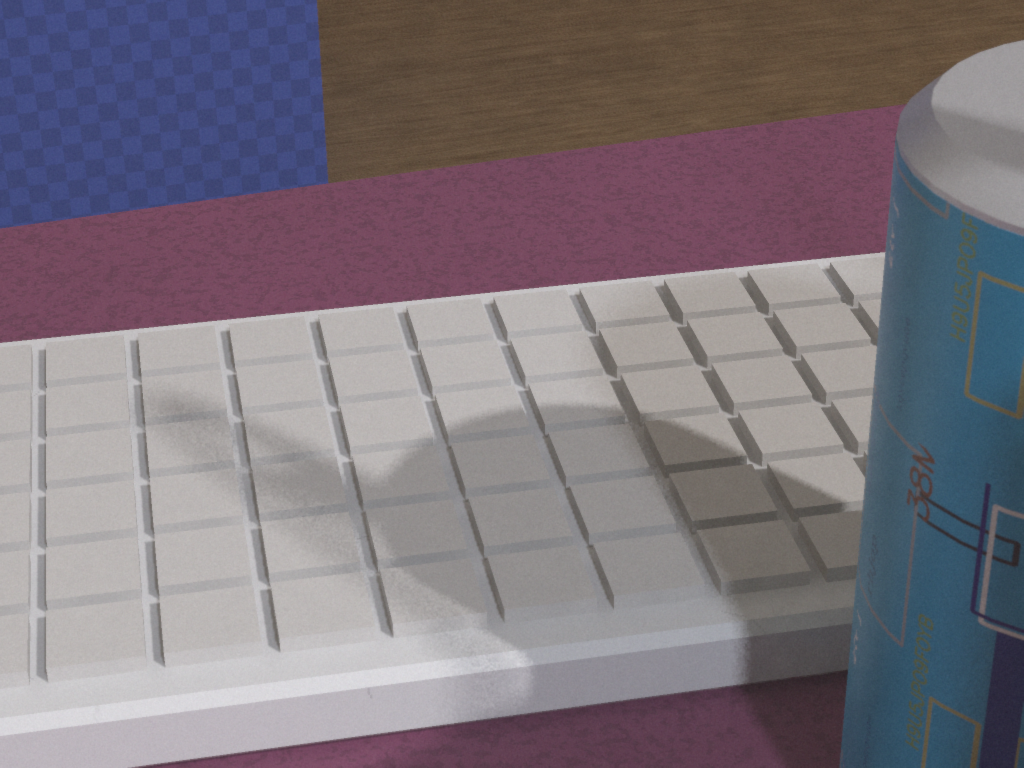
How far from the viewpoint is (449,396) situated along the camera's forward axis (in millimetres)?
408

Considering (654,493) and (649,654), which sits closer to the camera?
(649,654)

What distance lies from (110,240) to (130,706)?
200 millimetres

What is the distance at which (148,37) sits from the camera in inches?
87.22

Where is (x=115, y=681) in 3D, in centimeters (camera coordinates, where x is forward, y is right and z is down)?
(33.6, -6.5, 4.9)

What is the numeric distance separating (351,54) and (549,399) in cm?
237.4

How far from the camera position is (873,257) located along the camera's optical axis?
0.46 meters

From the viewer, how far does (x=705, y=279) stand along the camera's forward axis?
1.475 feet

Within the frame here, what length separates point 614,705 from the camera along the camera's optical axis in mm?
351

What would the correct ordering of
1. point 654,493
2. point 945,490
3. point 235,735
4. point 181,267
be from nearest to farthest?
point 945,490 < point 235,735 < point 654,493 < point 181,267

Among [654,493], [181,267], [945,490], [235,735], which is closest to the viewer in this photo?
[945,490]

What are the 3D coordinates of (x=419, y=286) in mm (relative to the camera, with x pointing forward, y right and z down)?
(485, -22, -23)

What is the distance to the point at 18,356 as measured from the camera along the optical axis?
424 millimetres

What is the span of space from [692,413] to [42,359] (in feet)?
0.45

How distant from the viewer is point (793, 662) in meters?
0.35

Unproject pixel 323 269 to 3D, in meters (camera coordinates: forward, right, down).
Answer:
(0.493, -0.045, -0.027)

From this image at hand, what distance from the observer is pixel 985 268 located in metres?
0.25

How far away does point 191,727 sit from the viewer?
334 mm

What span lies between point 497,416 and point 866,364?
7.7cm

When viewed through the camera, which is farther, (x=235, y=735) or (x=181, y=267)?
(x=181, y=267)

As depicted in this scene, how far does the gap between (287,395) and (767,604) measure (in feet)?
0.36
